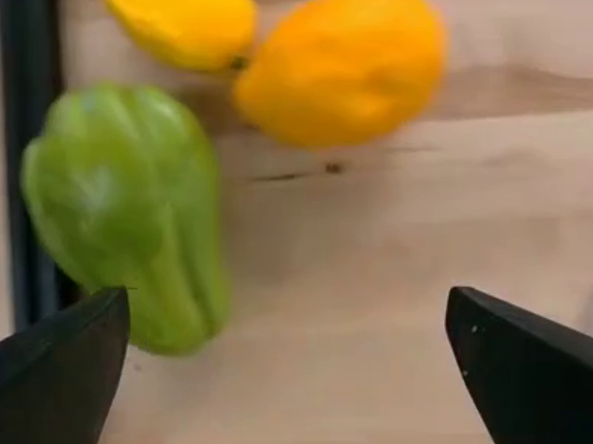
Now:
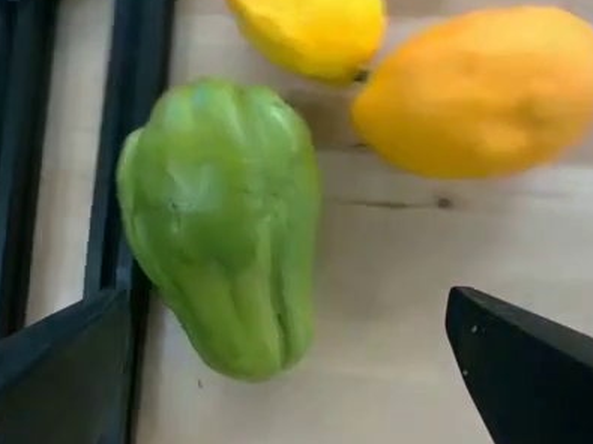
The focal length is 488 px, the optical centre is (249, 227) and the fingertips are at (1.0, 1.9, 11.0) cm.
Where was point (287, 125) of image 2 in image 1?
[175, 117]
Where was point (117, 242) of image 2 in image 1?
[36, 248]
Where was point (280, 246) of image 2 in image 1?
[184, 230]
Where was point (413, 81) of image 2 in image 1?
[281, 65]
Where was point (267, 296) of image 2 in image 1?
[180, 276]
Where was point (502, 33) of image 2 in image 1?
[352, 14]
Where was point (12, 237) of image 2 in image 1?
out of view
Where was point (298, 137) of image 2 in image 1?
[186, 128]
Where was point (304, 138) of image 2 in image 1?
[192, 128]
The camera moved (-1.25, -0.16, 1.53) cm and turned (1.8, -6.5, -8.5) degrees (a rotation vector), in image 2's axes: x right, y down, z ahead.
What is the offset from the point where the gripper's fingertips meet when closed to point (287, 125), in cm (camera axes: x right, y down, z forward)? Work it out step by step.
Match in image 1: (175, 117)
Lens distortion: small
Without the rotation = (175, 117) rotated by (-1.8, 6.5, 8.5) degrees = (247, 128)
Disparity in x = 247 - 287 = -40 px
Pixels from centre = 247 - 249 = -2 px
Depth = (focal length * move right - pixels from centre * move ahead) / disparity = (488 * (-1.25) - (-2) * 1.53) / (-40) = (-610 - (-3.06)) / (-40) = -606.94 / (-40) = 15.2 cm
Right of the camera = (x - centre x) * depth / focal length = (287 - 249) * 15.2 / 488 = 1.2 cm
Down from the camera = (y - centre y) * depth / focal length = (125 - 227) * 15.2 / 488 = -3.2 cm
From the fingertips = (right, down, depth) - fingertips = (1.2, -3.2, 15.2) - (1.0, 1.9, 11.0) = (0.2, -5.1, 4.2) cm
Between the fingers? no
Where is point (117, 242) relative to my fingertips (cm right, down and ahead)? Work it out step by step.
Match in image 1: (36, 248)
Lens distortion: small
Without the rotation = (36, 248) rotated by (-1.8, 6.5, 8.5) degrees = (97, 236)
Disparity in x = 97 - 117 = -20 px
Pixels from centre = 97 - 249 = -152 px
Depth = (focal length * move right - pixels from centre * move ahead) / disparity = (488 * (-1.25) - (-152) * 1.53) / (-20) = (-610 - (-232.56)) / (-20) = -377.44 / (-20) = 18.9 cm
Right of the camera = (x - centre x) * depth / focal length = (117 - 249) * 18.9 / 488 = -5.1 cm
Down from the camera = (y - centre y) * depth / focal length = (242 - 227) * 18.9 / 488 = 0.6 cm
From the fingertips = (right, down, depth) - fingertips = (-5.1, 0.6, 18.9) - (1.0, 1.9, 11.0) = (-6.1, -1.3, 7.9) cm
Between the fingers? no
